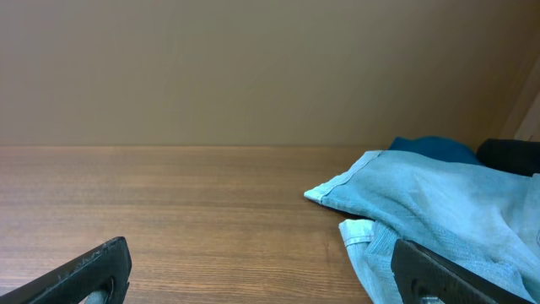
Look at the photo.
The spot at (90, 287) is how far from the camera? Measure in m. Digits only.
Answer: 0.073
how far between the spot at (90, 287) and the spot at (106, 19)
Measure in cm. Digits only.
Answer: 58.8
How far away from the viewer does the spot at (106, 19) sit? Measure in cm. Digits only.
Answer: 51.7
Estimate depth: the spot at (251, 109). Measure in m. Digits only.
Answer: 0.600
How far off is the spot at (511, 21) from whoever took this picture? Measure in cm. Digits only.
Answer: 48.6
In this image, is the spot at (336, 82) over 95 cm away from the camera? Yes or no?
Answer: no
